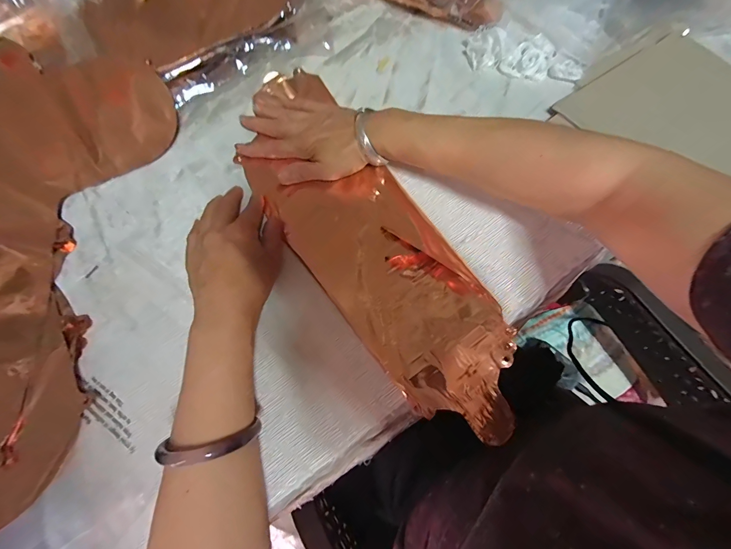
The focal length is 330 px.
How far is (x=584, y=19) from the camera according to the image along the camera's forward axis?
0.420m

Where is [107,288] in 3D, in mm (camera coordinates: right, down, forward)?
(-252, 14, 320)

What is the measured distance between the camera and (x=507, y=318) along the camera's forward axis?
0.317 metres

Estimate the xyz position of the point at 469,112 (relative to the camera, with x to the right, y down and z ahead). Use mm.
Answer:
(130, -202, 405)

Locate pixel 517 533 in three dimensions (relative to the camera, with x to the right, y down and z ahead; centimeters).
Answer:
(10.5, 17.8, 22.3)

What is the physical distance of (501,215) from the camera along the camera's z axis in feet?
1.157

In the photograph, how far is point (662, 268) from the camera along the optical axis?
0.223 meters

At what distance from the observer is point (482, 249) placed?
0.338 metres

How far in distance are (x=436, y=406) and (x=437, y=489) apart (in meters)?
0.153

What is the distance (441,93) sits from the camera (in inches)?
16.23

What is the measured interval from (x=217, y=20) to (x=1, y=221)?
1.016 ft

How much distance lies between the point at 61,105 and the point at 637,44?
0.692 meters

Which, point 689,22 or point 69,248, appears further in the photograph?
point 689,22

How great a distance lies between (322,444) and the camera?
27.7 cm

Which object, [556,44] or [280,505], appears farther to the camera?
[556,44]

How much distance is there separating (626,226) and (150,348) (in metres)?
0.411

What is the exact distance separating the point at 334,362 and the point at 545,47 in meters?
0.456

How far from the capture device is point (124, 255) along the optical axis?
0.333 m

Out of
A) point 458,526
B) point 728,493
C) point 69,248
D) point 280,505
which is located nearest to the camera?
point 728,493

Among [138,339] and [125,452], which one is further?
[138,339]

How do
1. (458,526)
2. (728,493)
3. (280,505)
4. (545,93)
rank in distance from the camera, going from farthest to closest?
(545,93) → (458,526) → (280,505) → (728,493)

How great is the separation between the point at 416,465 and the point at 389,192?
323 millimetres

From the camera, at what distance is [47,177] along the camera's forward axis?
0.342m
